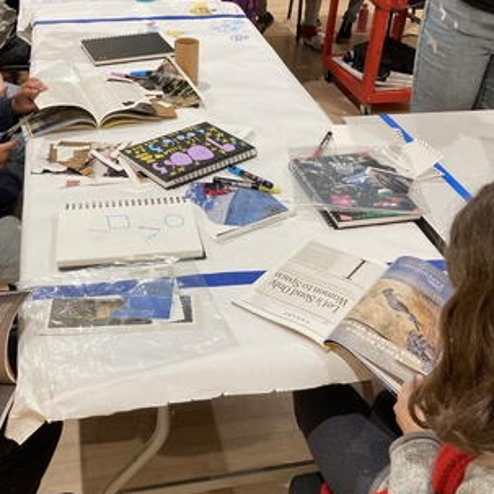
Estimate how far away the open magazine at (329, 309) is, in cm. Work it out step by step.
Edges: (264, 273), (432, 368)
True span across the line of sight ~ 27.1 cm
Span in the image = sqrt((432 - 264)**2 + (368 - 273)**2) = 193 px
Focal length ~ 600 px
Distance from the camera = focal length * true span / span in the image = 600 * 27.1 / 193 = 84.2 cm
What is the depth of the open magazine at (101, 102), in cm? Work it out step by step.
Edges: (25, 126), (175, 108)
True span across the line of sight ~ 32.7 cm
Span in the image = sqrt((175 - 25)**2 + (126 - 108)**2) = 151 px
Distance from the camera = focal length * true span / span in the image = 600 * 32.7 / 151 = 129.9 cm
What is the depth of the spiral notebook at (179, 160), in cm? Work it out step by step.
Edges: (120, 155), (256, 149)
True span across the line of sight ~ 26.2 cm
Span in the image = sqrt((256 - 120)**2 + (155 - 149)**2) = 136 px
Distance from the camera = focal length * true span / span in the image = 600 * 26.2 / 136 = 115.6 cm
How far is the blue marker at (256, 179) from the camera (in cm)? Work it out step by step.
Edges: (227, 168), (279, 192)
True span across the line of sight ~ 10.8 cm
Span in the image = sqrt((279 - 227)**2 + (192 - 168)**2) = 57 px
Distance from the camera = focal length * true span / span in the image = 600 * 10.8 / 57 = 113.7 cm
